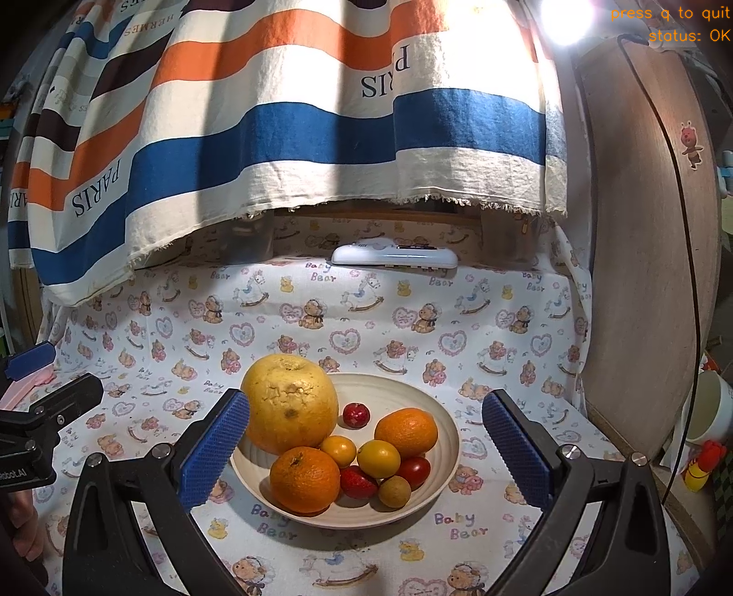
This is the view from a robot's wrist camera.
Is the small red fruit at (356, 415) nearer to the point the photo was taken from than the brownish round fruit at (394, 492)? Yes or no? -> No
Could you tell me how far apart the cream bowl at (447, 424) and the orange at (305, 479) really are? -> They're about 14.0 cm apart.
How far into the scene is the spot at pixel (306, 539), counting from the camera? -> About 13.8 cm from the camera.
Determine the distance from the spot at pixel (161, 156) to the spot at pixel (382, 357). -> ~34.3 cm
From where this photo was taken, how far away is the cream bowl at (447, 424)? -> Close to 23.5 cm.
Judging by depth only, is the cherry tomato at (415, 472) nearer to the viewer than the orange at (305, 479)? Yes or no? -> No
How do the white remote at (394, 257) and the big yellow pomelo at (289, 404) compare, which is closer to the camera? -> That's the big yellow pomelo.
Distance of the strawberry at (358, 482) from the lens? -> Roughly 16.6 cm from the viewpoint.
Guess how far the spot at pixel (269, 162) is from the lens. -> Estimated at 22.4 cm.
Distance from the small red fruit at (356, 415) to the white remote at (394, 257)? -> About 16.8 cm apart.
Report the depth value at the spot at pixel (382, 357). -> Depth: 33.8 cm.
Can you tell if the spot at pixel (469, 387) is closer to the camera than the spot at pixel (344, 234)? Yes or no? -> Yes
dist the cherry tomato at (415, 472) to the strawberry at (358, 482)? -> Best guess: 4.4 cm.
